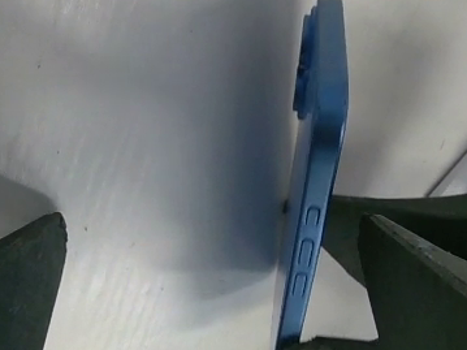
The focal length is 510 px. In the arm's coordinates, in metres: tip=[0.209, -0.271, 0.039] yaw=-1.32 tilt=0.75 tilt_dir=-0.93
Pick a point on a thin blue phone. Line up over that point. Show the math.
Thin blue phone: at (301, 241)
Going straight down, the gripper lands at: (154, 179)
Offset right in the image ~ 0.007 m
Offset up in the image ~ 0.007 m, ignoring height (the point only appears below the landing spot because of the viewpoint)
Image right, in the arm's axes = (cos(yaw), sin(yaw)) = (cos(-1.32), sin(-1.32)) = (0.248, -0.969)
Image up, in the arm's axes = (-sin(yaw), cos(yaw)) = (0.969, 0.248)
Move = offset right * image right + offset up * image up = 0.007 * (0.248, -0.969) + 0.007 * (0.969, 0.248) = (0.009, -0.005) m
Goal = tip + move = (0.209, -0.271) + (0.009, -0.005) = (0.218, -0.276) m
Length of the move = sqrt(0.009**2 + (-0.005)**2) = 0.010 m
Lined up before the move (within 0.02 m)? 0.010 < 0.02, so yes
